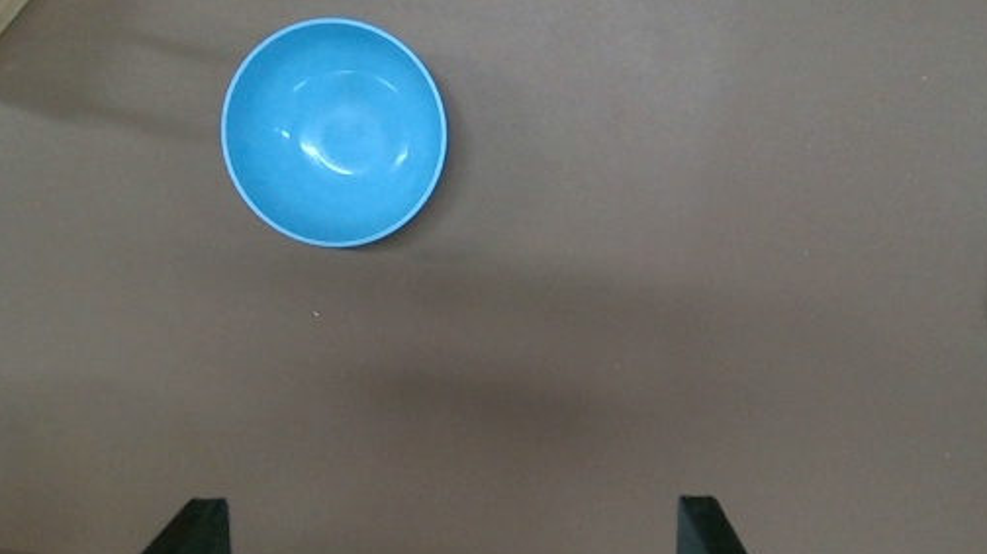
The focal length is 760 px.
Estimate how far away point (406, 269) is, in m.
0.512
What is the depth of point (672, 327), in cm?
51.0
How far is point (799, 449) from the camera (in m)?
0.517
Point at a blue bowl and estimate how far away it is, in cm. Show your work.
Pixel: (333, 110)
Endpoints: (333, 18), (333, 245)
Size in pixels = 245 - 18 = 227 px
Real size ≈ 13.7 cm
Distance from the camera = focal length * real size / size in pixels = 760 * 13.7 / 227 = 45.9 cm
